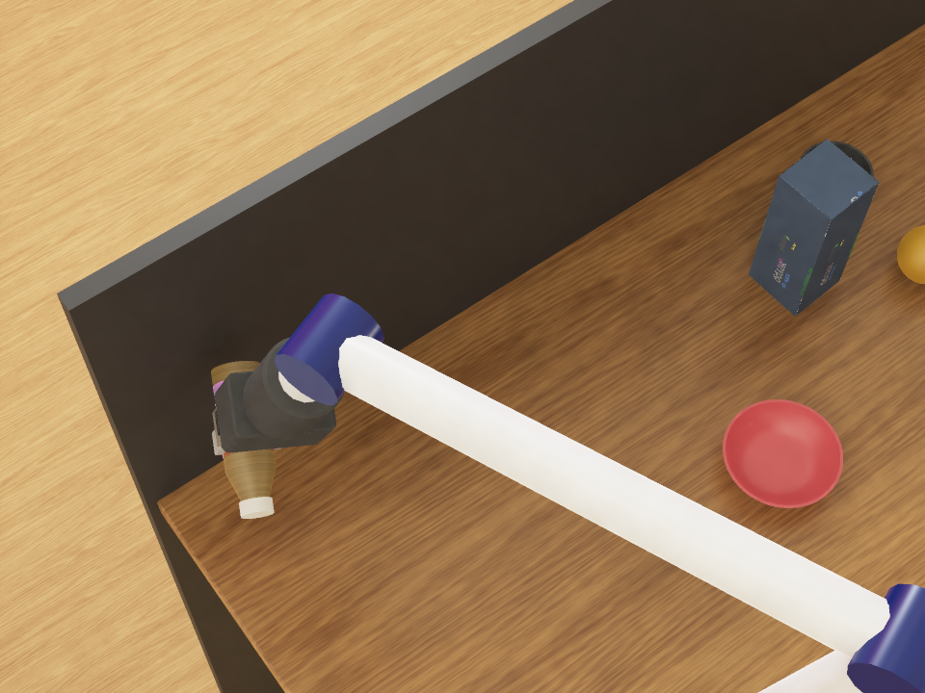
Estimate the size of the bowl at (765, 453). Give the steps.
Physical size ≈ 12.1 cm
Edge pixels: (723, 453), (842, 453)
Size in pixels = 842 − 723 = 119 px
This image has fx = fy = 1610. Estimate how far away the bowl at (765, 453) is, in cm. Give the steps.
Depth = focal length × physical size / size in pixels = 1610 × 12.1 / 119 = 163.7 cm
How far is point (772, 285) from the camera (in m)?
1.75
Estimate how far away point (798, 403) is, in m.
1.66
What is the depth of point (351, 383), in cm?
118.5
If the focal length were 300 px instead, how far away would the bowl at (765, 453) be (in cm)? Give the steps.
Depth = focal length × physical size / size in pixels = 300 × 12.1 / 119 = 30.5 cm
